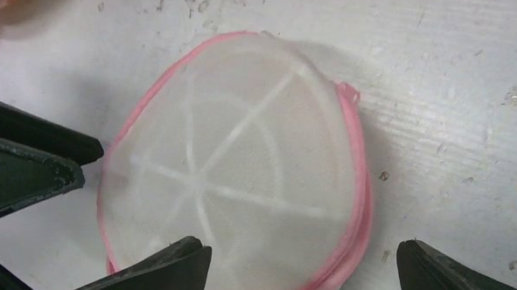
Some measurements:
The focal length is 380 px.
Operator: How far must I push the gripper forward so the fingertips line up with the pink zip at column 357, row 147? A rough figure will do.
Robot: Still 0.05m.
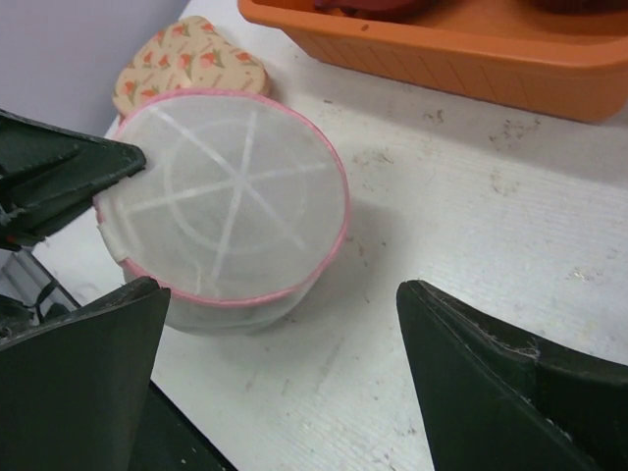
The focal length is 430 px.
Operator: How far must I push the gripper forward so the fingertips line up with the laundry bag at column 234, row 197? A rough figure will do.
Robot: Still 0.11m.
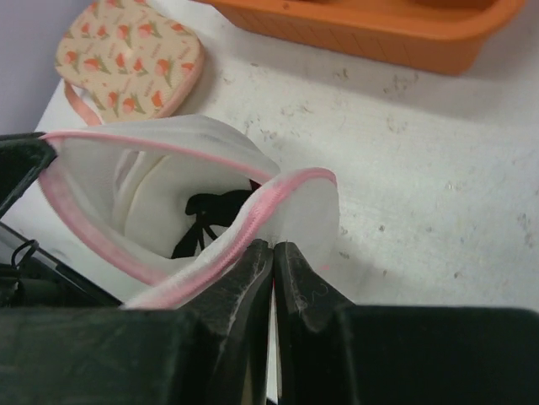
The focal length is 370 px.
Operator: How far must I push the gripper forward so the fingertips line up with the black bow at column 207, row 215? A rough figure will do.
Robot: Still 0.14m.
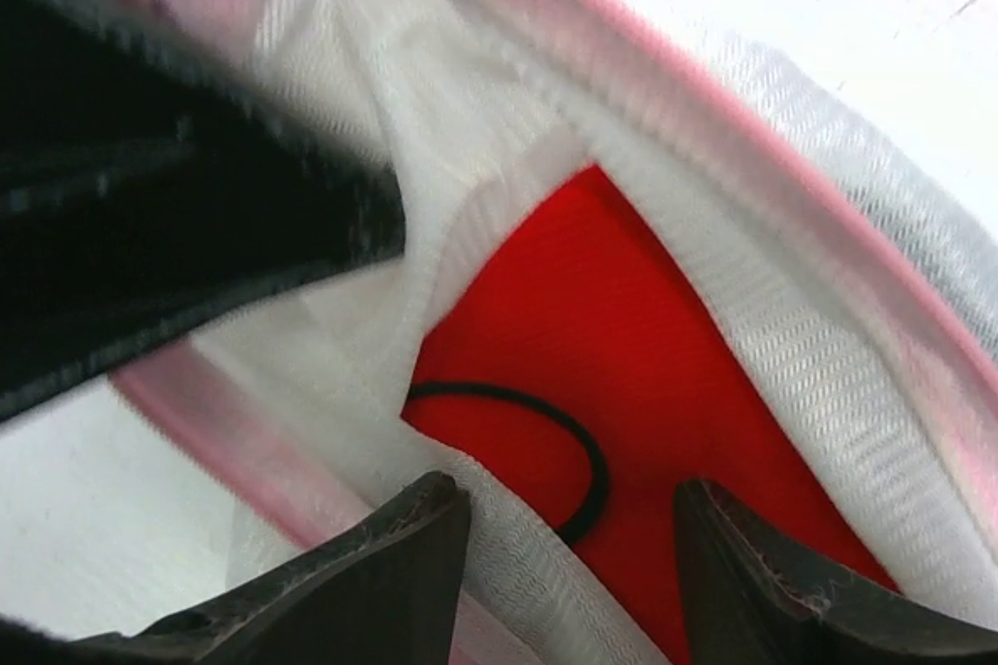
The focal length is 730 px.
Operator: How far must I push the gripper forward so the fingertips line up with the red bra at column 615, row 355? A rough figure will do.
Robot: Still 0.02m.
